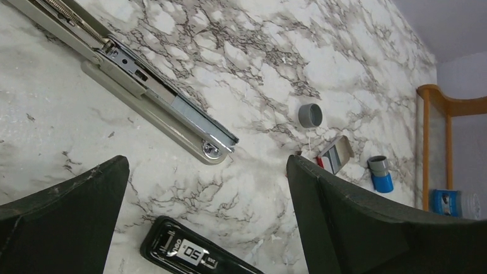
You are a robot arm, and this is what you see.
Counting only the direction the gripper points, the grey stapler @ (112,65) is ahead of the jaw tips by 8.0 cm.
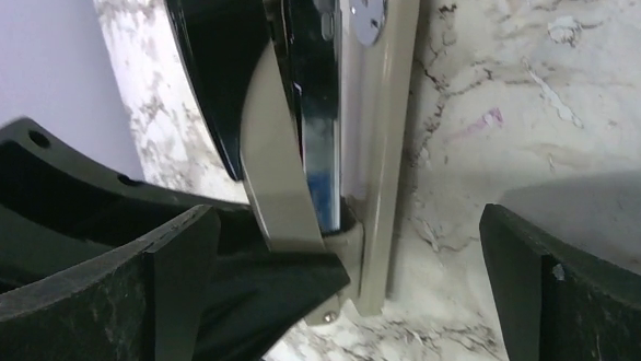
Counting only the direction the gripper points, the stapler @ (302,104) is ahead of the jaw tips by 2.6 cm.
